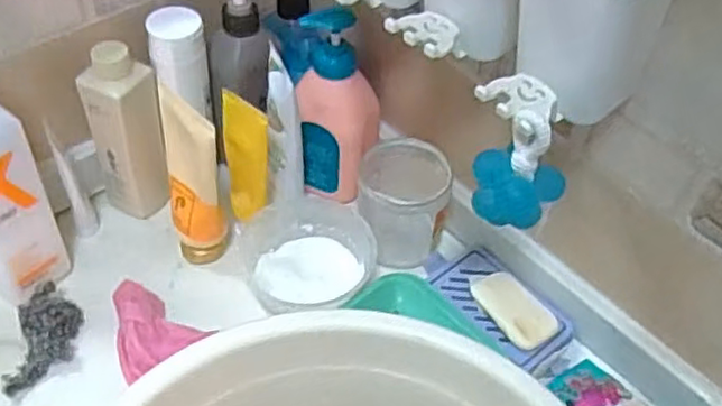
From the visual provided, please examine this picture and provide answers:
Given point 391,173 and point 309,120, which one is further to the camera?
point 391,173

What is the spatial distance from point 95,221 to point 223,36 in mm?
212

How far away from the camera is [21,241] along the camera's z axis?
0.62 meters

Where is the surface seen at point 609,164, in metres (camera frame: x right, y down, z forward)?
(0.183, -0.029, 0.568)

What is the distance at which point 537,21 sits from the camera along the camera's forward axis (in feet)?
1.52

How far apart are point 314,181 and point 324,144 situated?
0.05 m

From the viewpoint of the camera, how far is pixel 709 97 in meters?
0.48

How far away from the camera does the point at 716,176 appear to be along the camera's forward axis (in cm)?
50.1

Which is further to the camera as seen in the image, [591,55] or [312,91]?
[312,91]

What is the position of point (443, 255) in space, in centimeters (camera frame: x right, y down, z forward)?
(7.7, 4.9, 71.7)

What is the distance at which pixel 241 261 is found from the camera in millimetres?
703

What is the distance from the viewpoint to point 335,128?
2.259 feet

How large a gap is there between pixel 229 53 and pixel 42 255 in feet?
0.77

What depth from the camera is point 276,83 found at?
24.64 inches

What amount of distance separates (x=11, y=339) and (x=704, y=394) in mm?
550

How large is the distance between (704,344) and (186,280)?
431mm

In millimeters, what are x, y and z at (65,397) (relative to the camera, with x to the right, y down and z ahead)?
(-232, 153, 605)

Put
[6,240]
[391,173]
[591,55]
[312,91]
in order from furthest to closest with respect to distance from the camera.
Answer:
[391,173], [312,91], [6,240], [591,55]

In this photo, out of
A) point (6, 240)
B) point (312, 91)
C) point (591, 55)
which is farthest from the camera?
point (312, 91)

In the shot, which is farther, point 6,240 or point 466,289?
point 466,289

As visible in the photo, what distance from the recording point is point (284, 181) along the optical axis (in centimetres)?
70.1

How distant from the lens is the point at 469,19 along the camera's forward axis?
20.24 inches

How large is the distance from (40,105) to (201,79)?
13.9 centimetres
